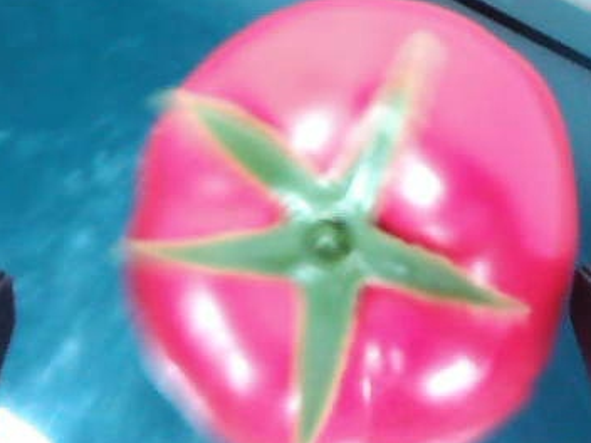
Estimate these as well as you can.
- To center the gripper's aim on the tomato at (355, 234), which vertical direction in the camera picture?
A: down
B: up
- B
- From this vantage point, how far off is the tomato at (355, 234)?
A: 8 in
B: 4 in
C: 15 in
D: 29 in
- B
